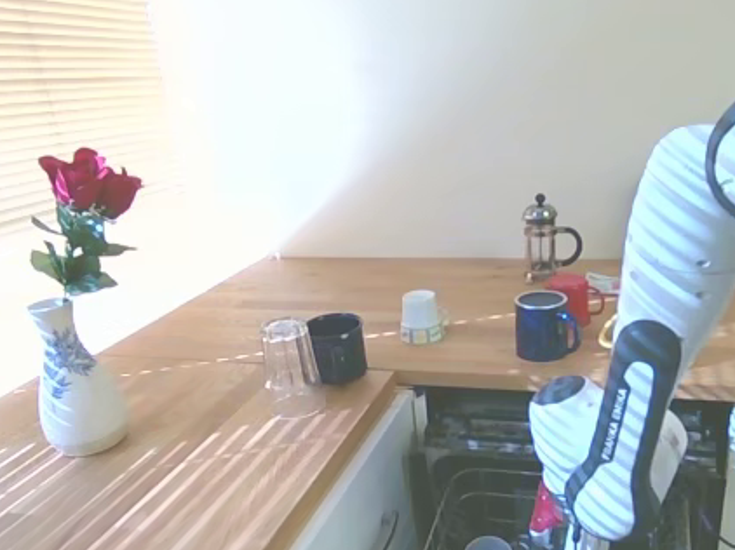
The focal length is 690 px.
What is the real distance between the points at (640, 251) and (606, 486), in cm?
24.0
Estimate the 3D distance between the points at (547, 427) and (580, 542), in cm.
15.2
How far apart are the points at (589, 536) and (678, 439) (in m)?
0.16
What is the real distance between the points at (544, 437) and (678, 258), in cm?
27.7
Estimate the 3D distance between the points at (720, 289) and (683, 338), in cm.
5.8
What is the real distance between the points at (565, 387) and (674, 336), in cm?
20.0
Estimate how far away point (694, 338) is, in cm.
63.7
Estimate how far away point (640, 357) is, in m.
0.65
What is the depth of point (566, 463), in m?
0.81
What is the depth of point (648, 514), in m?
0.70
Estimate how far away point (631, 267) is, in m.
0.67
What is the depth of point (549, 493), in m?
0.86
